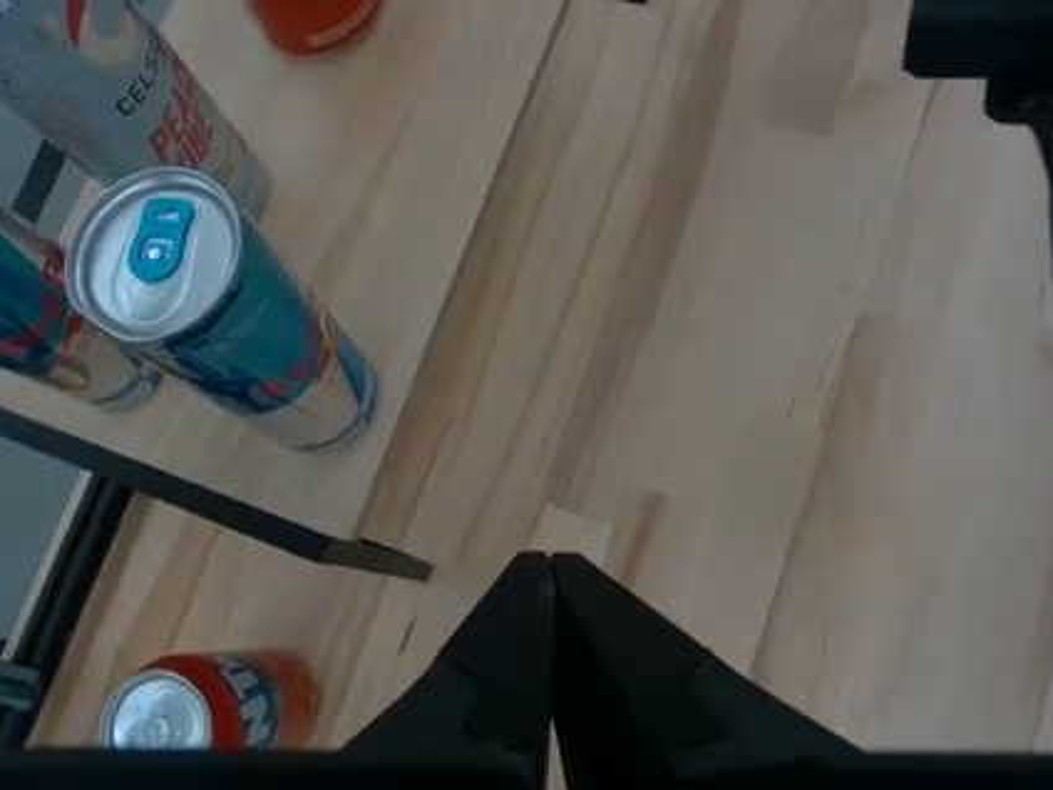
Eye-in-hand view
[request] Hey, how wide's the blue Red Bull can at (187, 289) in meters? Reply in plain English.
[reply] Probably around 0.043 meters.
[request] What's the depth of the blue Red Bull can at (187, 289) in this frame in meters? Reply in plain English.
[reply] It's about 0.213 meters away.
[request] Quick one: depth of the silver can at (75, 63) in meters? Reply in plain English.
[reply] It's about 0.250 meters away.
